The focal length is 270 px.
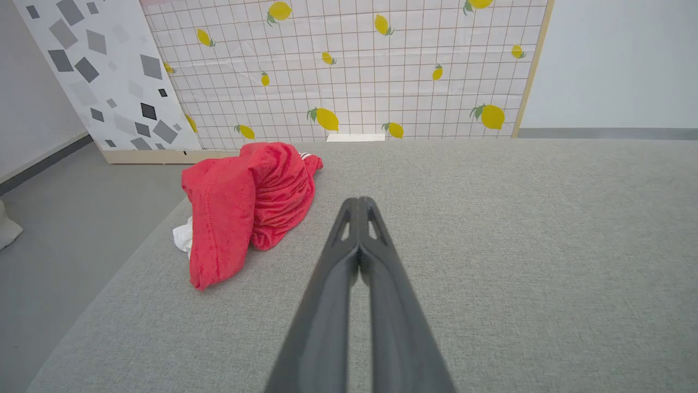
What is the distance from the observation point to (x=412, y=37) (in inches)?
31.83

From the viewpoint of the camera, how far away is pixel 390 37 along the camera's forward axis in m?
0.815

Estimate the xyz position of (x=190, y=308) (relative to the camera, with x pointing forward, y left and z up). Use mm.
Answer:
(249, 152, -118)

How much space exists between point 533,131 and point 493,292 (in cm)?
115.0

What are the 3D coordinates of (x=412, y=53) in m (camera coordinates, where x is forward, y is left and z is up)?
(0.833, -0.201, 0.417)

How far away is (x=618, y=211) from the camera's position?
289 mm

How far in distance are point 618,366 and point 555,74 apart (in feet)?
3.721

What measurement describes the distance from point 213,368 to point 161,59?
1.088 metres

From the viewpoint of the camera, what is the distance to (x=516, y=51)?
2.603 feet

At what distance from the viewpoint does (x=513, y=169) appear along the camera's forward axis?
1.224 ft

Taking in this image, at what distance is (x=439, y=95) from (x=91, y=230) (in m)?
1.330

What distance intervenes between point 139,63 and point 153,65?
0.188 feet

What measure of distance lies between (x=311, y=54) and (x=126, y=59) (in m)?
0.693

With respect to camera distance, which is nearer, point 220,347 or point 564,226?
point 220,347

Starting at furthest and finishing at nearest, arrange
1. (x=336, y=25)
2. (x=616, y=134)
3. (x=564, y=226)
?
(x=616, y=134)
(x=336, y=25)
(x=564, y=226)

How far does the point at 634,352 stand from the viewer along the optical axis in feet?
0.602

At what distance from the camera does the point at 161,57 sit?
921 mm

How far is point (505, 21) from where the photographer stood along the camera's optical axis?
2.473ft

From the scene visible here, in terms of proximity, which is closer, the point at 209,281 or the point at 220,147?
the point at 209,281

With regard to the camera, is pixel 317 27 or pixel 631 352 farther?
pixel 317 27

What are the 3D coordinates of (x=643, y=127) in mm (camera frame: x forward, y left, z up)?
(1049, -1238, 239)

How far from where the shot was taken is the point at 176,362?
212 millimetres

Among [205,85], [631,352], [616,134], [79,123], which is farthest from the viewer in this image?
[79,123]
